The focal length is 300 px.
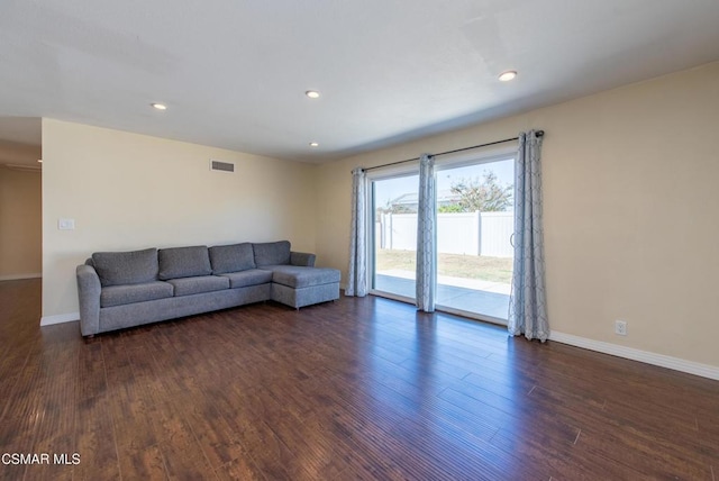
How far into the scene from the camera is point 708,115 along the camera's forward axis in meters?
2.35

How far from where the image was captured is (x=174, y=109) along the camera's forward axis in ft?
10.5

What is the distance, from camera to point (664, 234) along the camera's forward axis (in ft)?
8.34

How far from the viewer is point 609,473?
1.45 metres

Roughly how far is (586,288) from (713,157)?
138cm

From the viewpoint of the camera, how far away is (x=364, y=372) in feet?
8.11

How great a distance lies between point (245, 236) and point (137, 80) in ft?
9.94

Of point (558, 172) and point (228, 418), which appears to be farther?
point (558, 172)

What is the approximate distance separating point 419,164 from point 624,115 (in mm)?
2217

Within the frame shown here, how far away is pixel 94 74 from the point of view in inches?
96.4

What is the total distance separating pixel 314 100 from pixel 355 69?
2.40 feet

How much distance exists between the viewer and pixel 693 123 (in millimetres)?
2406

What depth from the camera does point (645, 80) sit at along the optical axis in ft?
8.48

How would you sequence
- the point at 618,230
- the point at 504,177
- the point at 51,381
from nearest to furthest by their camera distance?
the point at 51,381 → the point at 618,230 → the point at 504,177

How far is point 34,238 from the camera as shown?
21.4 ft

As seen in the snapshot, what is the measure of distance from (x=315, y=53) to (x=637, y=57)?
2.41 m

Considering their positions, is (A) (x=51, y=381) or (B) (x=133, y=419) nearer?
(B) (x=133, y=419)

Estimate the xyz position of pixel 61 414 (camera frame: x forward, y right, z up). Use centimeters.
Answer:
(188, -188, -109)

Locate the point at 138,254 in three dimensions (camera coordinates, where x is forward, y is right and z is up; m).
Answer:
(3.92, -2.91, -0.18)

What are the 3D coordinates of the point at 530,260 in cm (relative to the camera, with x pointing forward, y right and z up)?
(320, 184, -21)

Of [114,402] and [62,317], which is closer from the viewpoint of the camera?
[114,402]

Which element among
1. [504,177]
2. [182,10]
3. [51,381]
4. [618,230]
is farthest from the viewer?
[504,177]

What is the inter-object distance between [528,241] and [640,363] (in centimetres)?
139
